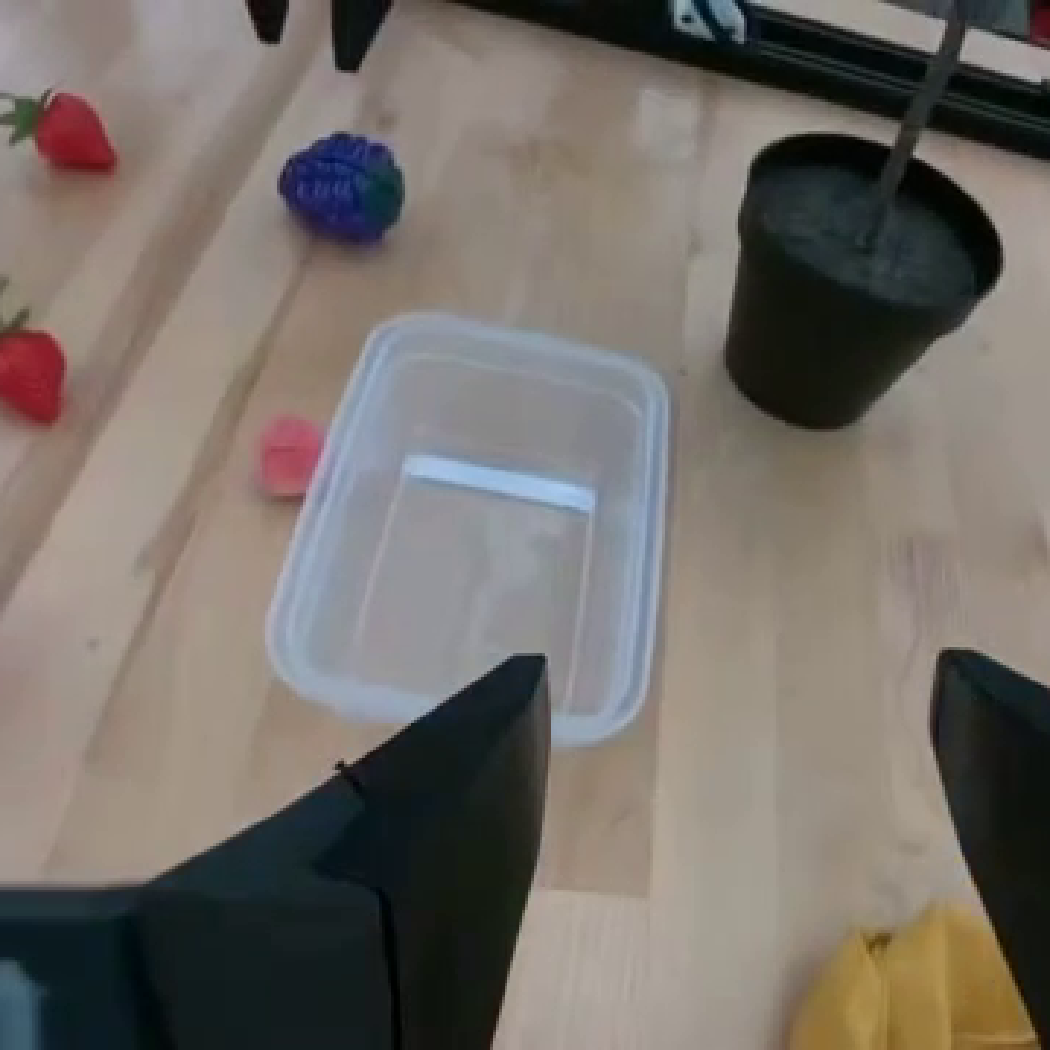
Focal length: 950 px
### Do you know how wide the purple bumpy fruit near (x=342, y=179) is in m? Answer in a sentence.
I'd estimate 0.058 meters.

